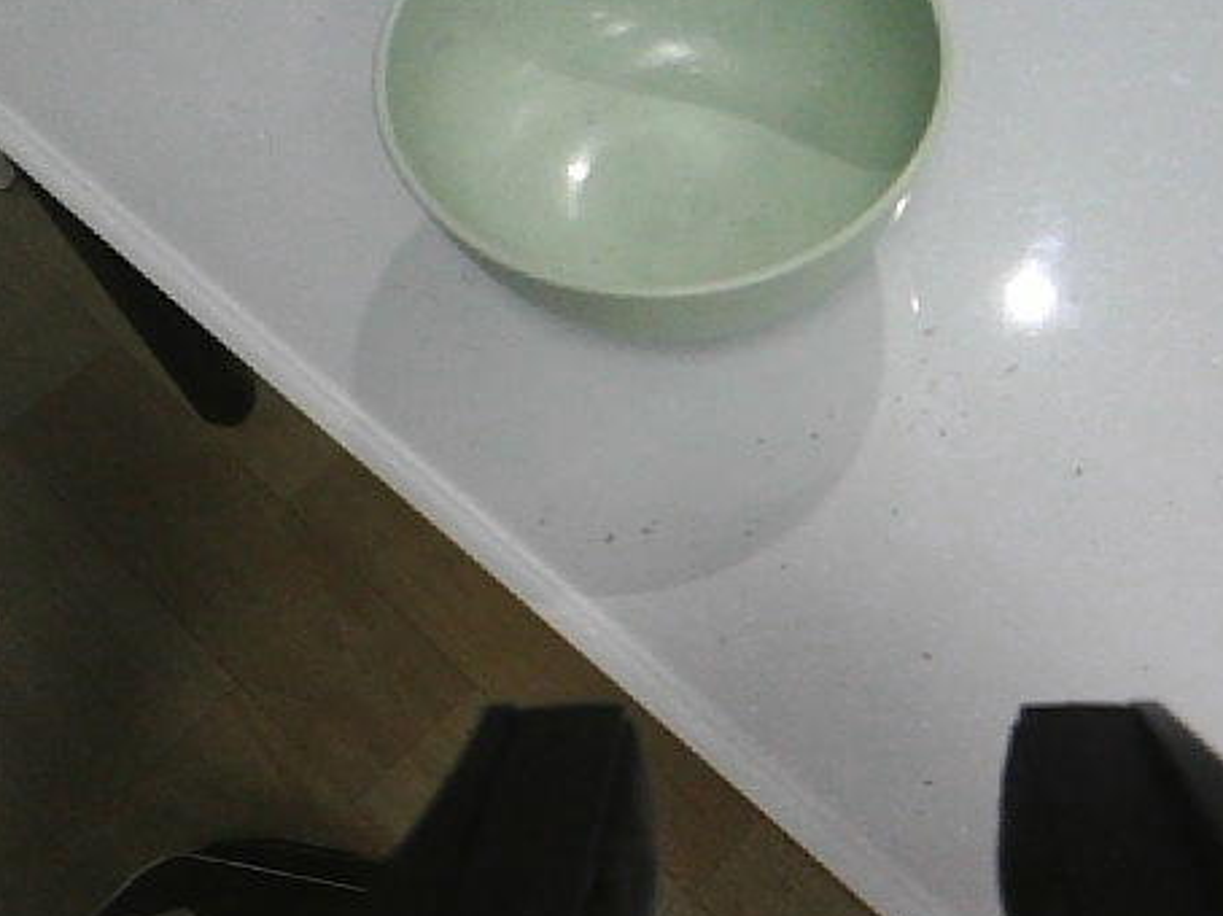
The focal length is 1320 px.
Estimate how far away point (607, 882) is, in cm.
9.3
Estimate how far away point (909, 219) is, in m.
0.366
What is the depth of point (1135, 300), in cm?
35.6
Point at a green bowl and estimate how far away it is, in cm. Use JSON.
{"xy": [664, 82], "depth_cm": 36.8}
